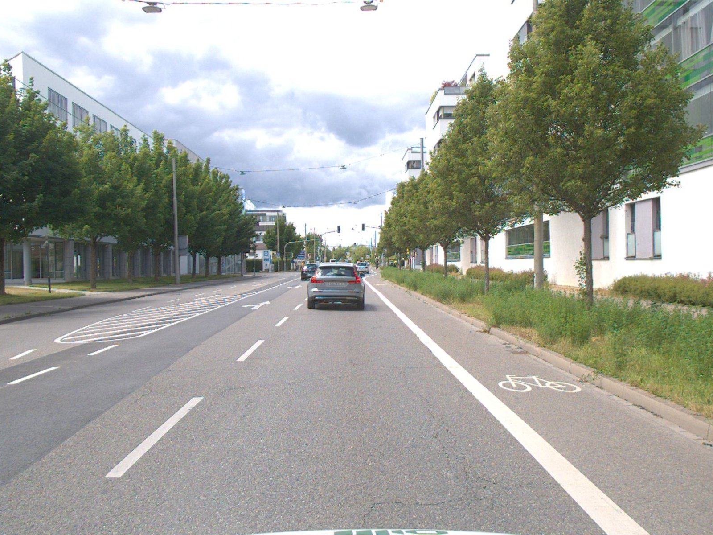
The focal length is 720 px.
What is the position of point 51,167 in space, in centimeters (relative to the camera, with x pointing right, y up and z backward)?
(-1351, 421, -3175)

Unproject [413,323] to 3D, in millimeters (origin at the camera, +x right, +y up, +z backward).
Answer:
(1398, -1310, -17789)

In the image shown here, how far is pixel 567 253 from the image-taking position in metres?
39.9

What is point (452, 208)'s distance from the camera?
26195 millimetres

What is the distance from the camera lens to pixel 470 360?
36.3 feet

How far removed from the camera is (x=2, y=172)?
27.0 metres

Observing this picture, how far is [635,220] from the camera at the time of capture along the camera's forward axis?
100ft

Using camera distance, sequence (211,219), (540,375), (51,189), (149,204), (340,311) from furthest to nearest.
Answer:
(211,219) → (149,204) → (51,189) → (340,311) → (540,375)

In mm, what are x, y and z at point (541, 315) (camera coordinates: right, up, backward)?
(3261, -813, -12705)

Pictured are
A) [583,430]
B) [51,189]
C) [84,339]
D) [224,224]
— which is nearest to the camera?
[583,430]

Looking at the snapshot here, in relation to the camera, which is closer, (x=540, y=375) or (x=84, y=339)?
(x=540, y=375)

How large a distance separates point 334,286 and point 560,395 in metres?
14.3

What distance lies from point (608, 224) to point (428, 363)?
2531 centimetres

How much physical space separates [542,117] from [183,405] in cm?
967

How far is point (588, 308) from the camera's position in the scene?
43.8 ft

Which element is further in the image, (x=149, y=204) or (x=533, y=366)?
(x=149, y=204)

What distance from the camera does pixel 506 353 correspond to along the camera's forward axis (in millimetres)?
12009

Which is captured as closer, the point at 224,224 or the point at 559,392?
the point at 559,392

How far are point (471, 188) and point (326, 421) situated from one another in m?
19.3

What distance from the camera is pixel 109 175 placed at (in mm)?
44203

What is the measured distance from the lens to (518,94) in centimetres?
1437

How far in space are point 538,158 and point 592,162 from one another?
114 centimetres

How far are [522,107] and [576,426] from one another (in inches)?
350
